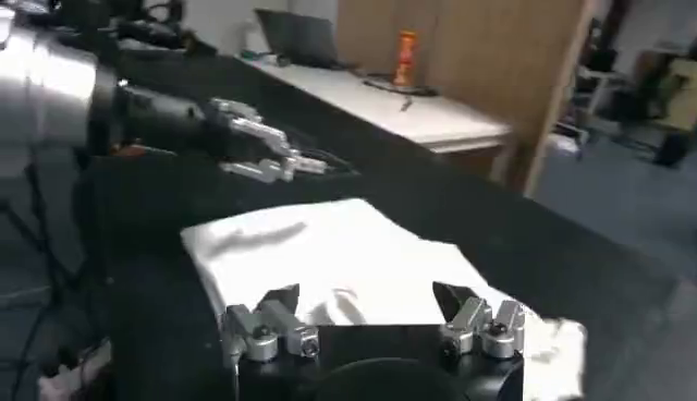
excess range of the surface at (476, 116) relative to the shirt @ (338, 256) = 861 mm.
camera-to-surface at (625, 196) distance = 3056 mm.
more distant: the surface at (223, 22) or the surface at (205, 225) = The surface at (223, 22).
farthest of the surface at (475, 201) and the surface at (341, 239) = The surface at (475, 201).
range to the surface at (518, 201) = 599 mm.
measured distance the surface at (475, 201) to the shirt @ (338, 256) = 312 mm.
